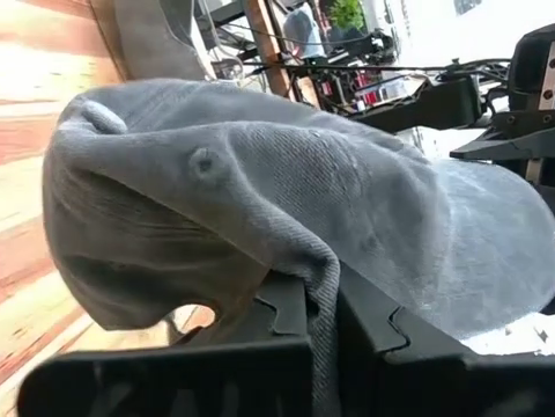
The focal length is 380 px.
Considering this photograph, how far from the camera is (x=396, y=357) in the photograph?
5.4cm

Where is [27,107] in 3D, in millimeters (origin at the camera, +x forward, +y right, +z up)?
(328, -213, 86)

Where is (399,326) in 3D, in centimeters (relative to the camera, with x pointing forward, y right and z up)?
(6.5, 2.2, -2.1)

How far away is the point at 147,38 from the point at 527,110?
0.406 metres

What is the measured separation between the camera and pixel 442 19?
3.829 meters

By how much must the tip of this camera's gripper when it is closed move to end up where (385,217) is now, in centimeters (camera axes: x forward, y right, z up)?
(0.6, 1.8, 1.7)

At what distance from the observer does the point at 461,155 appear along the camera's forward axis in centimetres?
23.6

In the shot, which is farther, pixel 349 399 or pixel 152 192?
pixel 152 192

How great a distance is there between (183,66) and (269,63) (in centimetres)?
127.6

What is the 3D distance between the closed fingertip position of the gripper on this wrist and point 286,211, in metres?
0.025

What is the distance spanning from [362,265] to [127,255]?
0.236ft

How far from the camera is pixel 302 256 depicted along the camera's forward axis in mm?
89

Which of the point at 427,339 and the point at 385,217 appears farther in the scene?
the point at 385,217

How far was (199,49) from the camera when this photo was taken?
0.466 meters

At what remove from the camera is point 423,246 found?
4.83 inches

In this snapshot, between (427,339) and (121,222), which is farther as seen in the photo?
(121,222)

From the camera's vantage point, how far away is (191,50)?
0.454m

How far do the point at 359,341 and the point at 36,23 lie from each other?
43.2 centimetres

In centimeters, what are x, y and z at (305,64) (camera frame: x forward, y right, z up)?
(186.1, 14.3, 71.5)

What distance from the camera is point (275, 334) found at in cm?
6.2

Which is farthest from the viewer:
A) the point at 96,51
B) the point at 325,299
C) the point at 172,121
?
the point at 96,51

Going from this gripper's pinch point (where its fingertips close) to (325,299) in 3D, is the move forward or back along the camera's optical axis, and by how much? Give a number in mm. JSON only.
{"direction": "back", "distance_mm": 27}

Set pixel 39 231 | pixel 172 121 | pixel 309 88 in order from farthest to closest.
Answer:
1. pixel 309 88
2. pixel 39 231
3. pixel 172 121

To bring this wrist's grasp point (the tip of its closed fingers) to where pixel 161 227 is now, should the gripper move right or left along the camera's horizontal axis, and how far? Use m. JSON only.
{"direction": "left", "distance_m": 0.049}

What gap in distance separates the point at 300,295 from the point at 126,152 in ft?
0.194

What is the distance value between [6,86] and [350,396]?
1.188 feet

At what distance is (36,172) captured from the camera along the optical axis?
1.044ft
